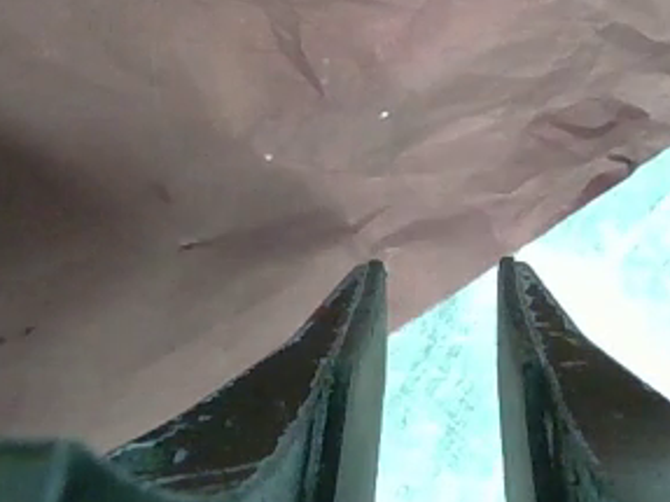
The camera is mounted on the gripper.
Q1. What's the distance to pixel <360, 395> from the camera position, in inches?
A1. 4.7 inches

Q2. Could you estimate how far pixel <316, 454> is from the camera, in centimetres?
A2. 8.9 centimetres

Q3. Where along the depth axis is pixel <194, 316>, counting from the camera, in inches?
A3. 7.0 inches

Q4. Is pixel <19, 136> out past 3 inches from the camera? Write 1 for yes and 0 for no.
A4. 1

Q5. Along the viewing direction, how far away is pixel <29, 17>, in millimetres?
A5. 151 millimetres

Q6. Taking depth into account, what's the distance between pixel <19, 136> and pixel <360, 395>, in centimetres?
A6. 7.6 centimetres

